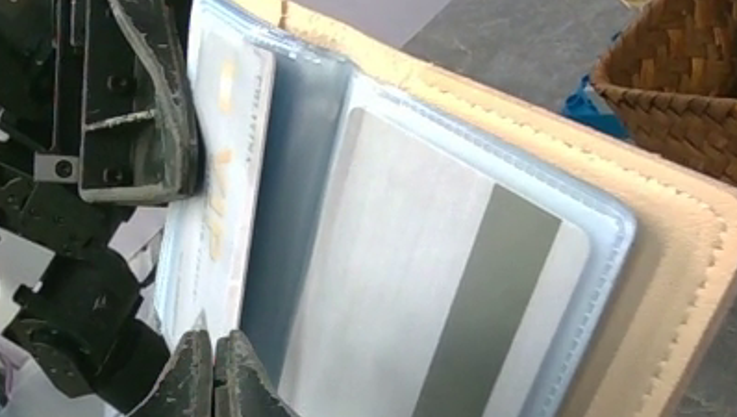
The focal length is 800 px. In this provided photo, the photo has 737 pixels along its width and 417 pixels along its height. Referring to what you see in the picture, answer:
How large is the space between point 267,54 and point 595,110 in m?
0.35

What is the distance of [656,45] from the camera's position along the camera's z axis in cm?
39.8

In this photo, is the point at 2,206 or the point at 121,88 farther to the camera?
the point at 2,206

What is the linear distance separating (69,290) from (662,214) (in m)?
0.44

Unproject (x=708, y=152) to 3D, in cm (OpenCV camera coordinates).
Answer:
(13.3, -2.1, 35.1)

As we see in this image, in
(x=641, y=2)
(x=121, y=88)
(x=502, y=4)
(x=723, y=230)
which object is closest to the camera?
(x=723, y=230)

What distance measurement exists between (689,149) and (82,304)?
348 mm

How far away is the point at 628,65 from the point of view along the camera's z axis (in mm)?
392

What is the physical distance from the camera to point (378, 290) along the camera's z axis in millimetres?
152

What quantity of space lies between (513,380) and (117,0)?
6.49 inches

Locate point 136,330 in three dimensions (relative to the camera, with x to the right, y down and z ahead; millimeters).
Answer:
(-162, 85, 537)

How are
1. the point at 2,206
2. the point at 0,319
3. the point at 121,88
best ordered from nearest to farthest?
the point at 121,88 < the point at 2,206 < the point at 0,319

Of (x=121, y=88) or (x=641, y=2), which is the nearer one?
(x=121, y=88)

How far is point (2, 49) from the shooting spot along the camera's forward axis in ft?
1.04

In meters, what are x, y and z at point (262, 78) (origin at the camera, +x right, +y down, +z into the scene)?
(-0.020, -0.024, 0.150)

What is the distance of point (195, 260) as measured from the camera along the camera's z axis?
0.653 feet

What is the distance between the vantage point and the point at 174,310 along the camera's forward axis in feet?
0.73

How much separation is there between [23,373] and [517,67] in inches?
24.08

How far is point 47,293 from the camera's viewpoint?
47.7cm

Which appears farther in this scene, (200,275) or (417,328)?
(200,275)

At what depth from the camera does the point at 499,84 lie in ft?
1.96

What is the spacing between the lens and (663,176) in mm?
111

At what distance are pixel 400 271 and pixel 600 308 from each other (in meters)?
0.04
